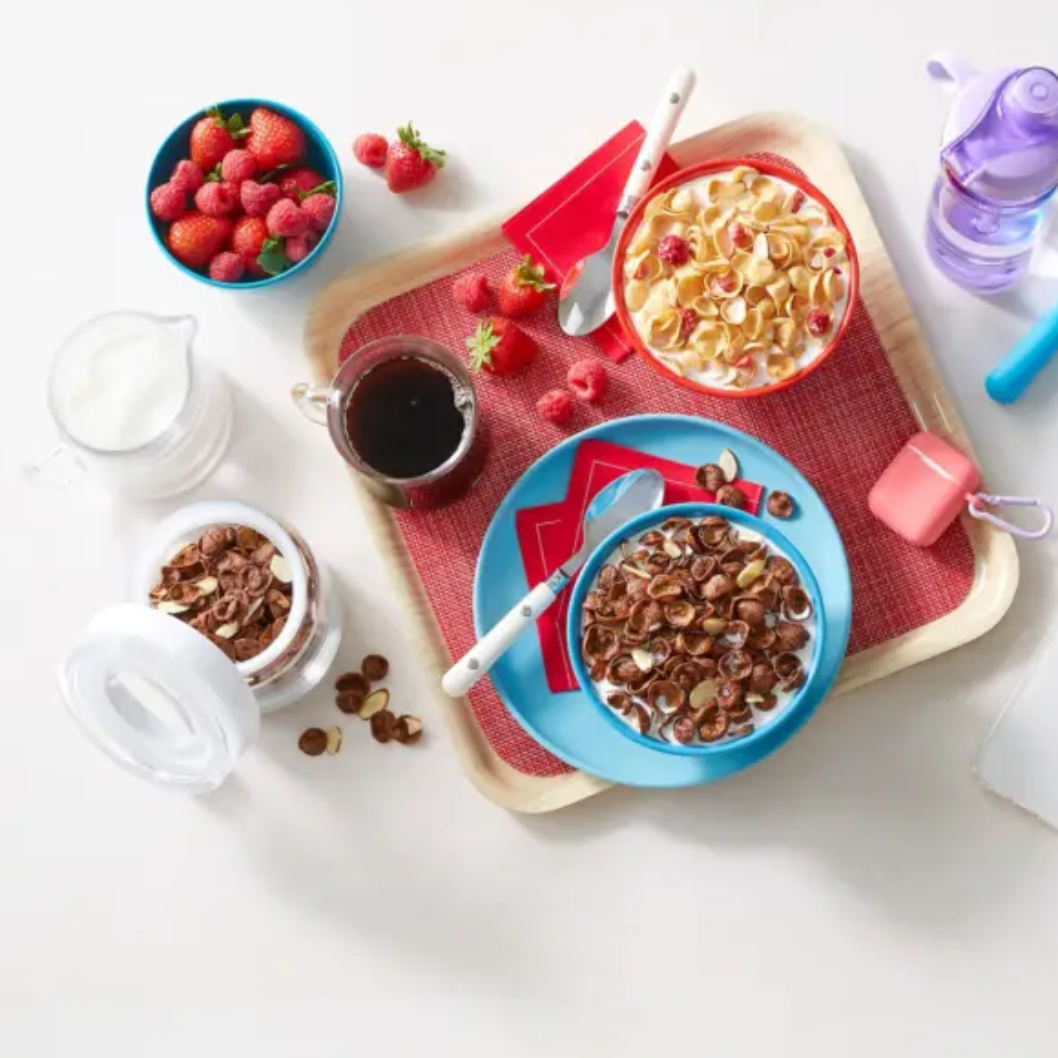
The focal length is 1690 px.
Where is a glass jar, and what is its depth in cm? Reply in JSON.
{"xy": [186, 670], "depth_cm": 85.4}
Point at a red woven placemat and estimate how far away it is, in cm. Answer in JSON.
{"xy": [788, 424], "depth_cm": 98.5}
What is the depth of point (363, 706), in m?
0.981
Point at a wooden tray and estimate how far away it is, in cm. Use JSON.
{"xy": [889, 331], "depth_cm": 98.8}
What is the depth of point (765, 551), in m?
0.912
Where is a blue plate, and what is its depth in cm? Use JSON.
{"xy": [575, 706], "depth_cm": 96.3}
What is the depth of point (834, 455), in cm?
98.4
